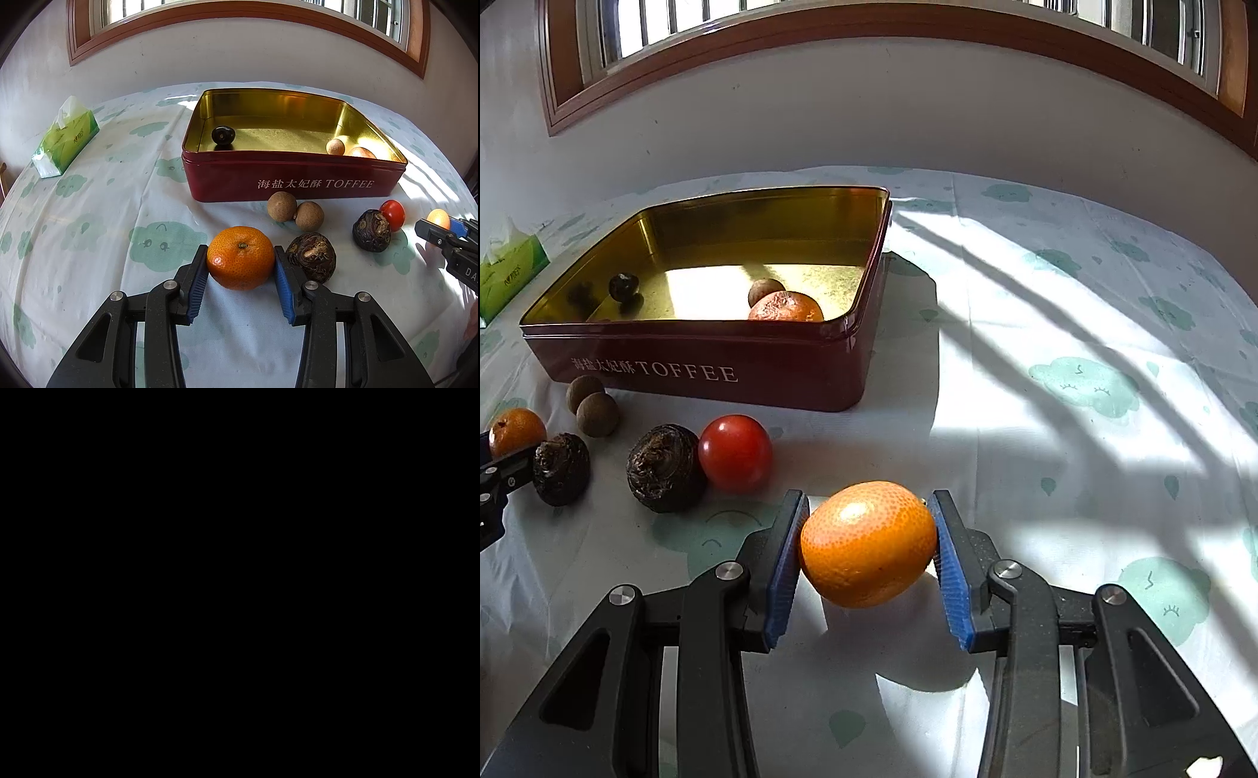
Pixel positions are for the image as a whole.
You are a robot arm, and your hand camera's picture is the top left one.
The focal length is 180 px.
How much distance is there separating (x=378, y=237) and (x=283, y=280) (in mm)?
93

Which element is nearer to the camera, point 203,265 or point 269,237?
point 203,265

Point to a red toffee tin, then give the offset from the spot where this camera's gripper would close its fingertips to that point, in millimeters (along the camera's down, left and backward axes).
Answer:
[293,182], offset (-51, -45, -16)

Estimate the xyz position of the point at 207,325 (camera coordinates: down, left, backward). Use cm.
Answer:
(7.8, 2.0, -9.6)

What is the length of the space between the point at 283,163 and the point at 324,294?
0.311ft

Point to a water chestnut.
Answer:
(312, 256)

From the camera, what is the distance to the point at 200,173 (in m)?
0.136

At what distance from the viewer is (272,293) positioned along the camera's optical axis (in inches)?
4.34

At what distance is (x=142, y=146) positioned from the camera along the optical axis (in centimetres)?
22.2

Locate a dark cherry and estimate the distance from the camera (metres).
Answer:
[222, 135], 0.202 metres

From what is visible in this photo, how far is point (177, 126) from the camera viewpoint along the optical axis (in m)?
0.254

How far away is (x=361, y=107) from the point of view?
38.3 centimetres

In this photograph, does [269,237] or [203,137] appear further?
[203,137]

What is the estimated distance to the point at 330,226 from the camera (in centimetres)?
14.5

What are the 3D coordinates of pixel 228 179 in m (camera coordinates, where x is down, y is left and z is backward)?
(-0.018, 0.008, -0.141)

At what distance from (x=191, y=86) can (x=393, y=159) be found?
0.474 m

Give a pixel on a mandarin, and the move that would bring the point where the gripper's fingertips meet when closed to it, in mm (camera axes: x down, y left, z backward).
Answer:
(240, 257), offset (-5, -1, 36)

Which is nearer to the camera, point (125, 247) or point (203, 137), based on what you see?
point (125, 247)

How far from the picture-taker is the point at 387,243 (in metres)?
0.114

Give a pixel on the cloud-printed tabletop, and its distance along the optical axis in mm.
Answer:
[98, 209], 151 mm

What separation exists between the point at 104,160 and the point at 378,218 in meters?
0.326

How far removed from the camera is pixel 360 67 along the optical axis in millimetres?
432

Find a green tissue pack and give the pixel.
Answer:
(64, 136)
